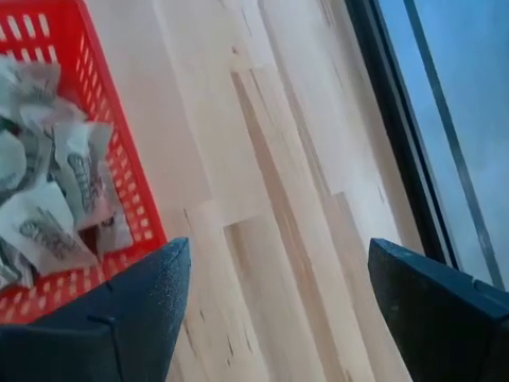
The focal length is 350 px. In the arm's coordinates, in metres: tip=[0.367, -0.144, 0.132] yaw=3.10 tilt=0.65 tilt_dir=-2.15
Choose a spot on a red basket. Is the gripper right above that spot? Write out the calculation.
Red basket: pixel (35, 30)
Where the gripper would land: (193, 254)
Error right in the image ≈ -0.101 m
Error up in the image ≈ 0.118 m
Image right, in the arm's axes = (cos(yaw), sin(yaw)) = (cos(3.10), sin(3.10)) = (-0.999, 0.042)
Image up, in the arm's axes = (-sin(yaw), cos(yaw)) = (-0.042, -0.999)
Move = error right × image right + error up × image up = -0.101 × (-0.999, 0.042) + 0.118 × (-0.042, -0.999) = (0.096, -0.122) m
Goal = tip + move = (0.367, -0.144) + (0.096, -0.122) = (0.463, -0.266) m
Length of the move = √(0.096² + (-0.122)²) = 0.155 m
Lined up (within 0.02 m)? 0.155 ≥ 0.02, so no
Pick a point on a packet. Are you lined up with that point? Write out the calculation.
Packet: pixel (32, 221)
Where the gripper would land: (193, 254)
Error right in the image ≈ -0.091 m
Error up in the image ≈ 0.015 m
Image right, in the arm's axes = (cos(yaw), sin(yaw)) = (cos(3.10), sin(3.10)) = (-0.999, 0.042)
Image up, in the arm's axes = (-sin(yaw), cos(yaw)) = (-0.042, -0.999)
Move = error right × image right + error up × image up = -0.091 × (-0.999, 0.042) + 0.015 × (-0.042, -0.999) = (0.090, -0.019) m
Goal = tip + move = (0.367, -0.144) + (0.090, -0.019) = (0.457, -0.163) m
Length of the move = √(0.090² + (-0.019)²) = 0.092 m
Lined up (within 0.02 m)? 0.092 ≥ 0.02, so no
